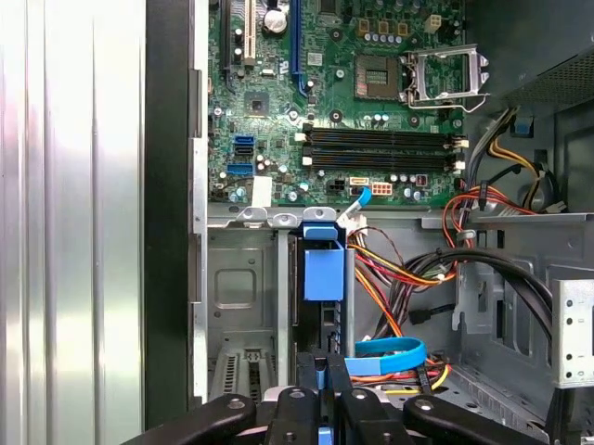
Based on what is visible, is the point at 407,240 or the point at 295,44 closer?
the point at 295,44

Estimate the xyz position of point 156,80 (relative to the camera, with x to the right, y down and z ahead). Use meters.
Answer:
(-0.063, -0.067, 0.164)

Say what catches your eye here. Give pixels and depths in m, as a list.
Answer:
- green board (353, 121): 0.341 m
- disk (324, 279): 0.190 m

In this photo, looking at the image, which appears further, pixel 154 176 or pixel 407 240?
pixel 407 240

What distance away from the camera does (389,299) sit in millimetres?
337

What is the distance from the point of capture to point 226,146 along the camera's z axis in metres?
0.324

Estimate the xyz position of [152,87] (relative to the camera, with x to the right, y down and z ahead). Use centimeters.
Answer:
(-6.5, -6.3, 16.4)

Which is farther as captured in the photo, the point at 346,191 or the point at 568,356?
the point at 346,191

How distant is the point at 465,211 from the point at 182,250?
0.891 ft

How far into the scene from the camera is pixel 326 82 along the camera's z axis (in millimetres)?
338

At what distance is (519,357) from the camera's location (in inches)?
11.05

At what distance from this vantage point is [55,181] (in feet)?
1.058

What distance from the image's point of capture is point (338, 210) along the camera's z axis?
34.3cm

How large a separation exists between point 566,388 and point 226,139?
30.4 centimetres

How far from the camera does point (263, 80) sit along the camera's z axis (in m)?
0.330

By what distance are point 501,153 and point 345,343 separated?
0.233 meters

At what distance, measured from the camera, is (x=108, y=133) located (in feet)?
1.080

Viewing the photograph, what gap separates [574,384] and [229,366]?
23.0cm
